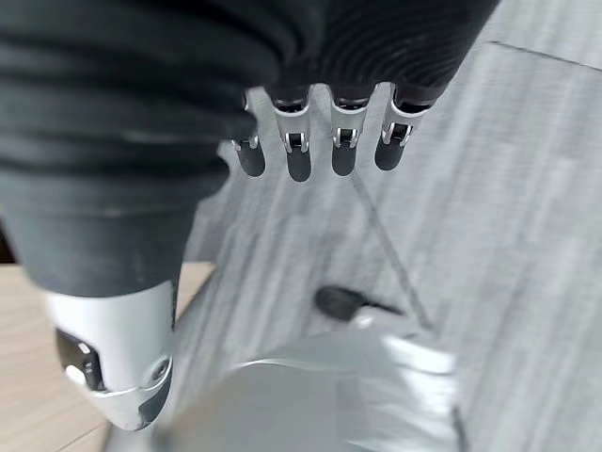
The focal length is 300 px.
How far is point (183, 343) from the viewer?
2.267 feet

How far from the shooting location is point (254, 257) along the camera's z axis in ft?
2.19

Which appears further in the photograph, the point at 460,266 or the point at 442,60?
the point at 460,266

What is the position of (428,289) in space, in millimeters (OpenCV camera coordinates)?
(293, 102, 614)

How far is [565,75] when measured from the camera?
22.92 inches

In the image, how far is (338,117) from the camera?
146mm

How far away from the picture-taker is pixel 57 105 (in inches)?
1.74

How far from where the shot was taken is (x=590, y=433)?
568 mm

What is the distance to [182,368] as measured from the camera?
689mm

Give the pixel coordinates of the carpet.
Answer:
[508,217]

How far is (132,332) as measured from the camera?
0.07 m

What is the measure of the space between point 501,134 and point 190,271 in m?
0.70

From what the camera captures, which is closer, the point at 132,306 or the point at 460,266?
the point at 132,306

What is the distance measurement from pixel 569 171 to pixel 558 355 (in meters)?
0.36

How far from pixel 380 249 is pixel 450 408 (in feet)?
1.29

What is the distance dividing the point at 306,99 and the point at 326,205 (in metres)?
0.52

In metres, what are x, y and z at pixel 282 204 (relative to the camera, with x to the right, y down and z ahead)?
(-0.009, -0.079, 0.661)
